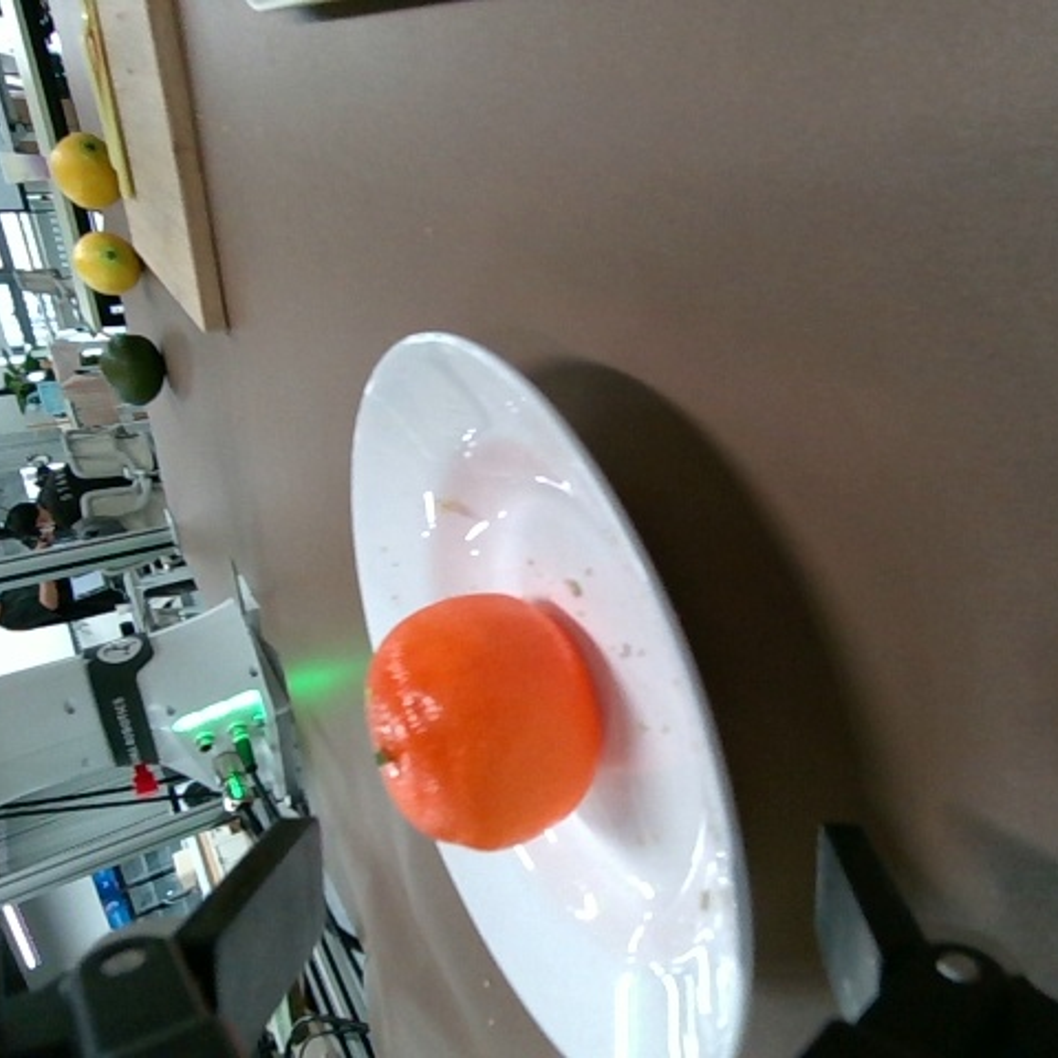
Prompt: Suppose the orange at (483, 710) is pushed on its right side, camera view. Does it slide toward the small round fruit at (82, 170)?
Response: yes

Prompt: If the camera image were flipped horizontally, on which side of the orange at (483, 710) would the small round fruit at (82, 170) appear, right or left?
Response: right

